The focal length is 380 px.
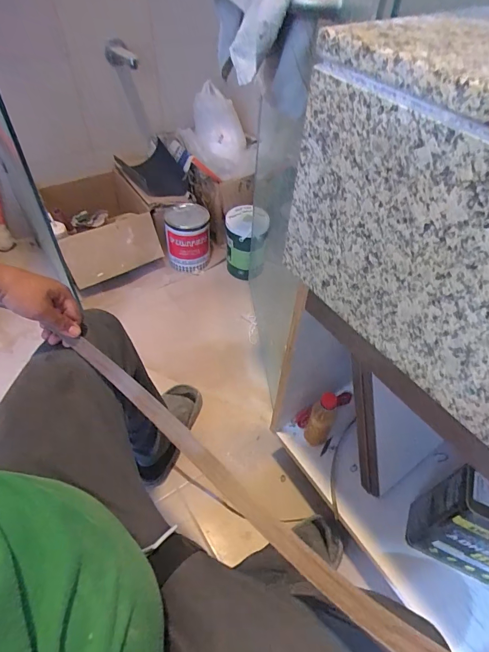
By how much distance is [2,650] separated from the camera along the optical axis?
0.678 feet

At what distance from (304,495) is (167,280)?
35.47 inches

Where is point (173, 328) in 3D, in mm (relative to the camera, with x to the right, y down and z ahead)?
(-244, 9, 1319)

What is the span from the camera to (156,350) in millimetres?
1235

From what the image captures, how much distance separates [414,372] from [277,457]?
687 millimetres

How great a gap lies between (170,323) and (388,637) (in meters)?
1.109

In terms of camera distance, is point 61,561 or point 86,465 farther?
point 86,465

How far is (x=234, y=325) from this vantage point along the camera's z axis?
134.3cm

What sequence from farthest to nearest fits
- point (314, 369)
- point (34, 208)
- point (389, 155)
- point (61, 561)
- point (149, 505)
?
point (34, 208)
point (314, 369)
point (149, 505)
point (389, 155)
point (61, 561)

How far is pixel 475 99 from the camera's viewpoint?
0.246 m

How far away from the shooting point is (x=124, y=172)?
1.503m

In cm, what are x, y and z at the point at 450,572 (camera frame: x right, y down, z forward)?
(38.8, 46.4, 72.1)

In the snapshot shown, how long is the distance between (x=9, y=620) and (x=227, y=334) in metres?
1.101

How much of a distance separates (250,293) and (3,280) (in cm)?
103.0

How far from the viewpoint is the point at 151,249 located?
1.471 meters

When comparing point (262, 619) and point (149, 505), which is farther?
point (149, 505)

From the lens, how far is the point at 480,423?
1.150 ft

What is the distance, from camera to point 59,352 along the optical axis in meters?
0.565

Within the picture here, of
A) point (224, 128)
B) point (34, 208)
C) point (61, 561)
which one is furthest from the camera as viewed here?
point (224, 128)

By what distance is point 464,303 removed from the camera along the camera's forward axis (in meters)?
0.315

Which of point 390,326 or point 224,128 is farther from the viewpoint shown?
point 224,128

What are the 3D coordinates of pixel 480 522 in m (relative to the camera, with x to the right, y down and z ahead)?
(0.348, 0.289, 0.564)

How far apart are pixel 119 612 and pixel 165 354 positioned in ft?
3.156
